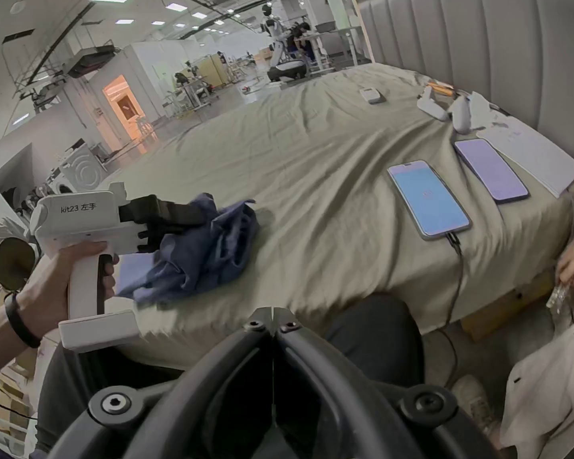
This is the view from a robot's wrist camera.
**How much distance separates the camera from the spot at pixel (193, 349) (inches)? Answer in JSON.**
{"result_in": 11.5}

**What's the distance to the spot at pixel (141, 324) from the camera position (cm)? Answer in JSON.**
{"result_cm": 29.2}

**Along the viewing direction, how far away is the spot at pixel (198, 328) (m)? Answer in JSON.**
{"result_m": 0.267}

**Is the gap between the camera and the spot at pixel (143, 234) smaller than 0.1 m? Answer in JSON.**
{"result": false}

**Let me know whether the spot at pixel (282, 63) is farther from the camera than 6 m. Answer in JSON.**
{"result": false}

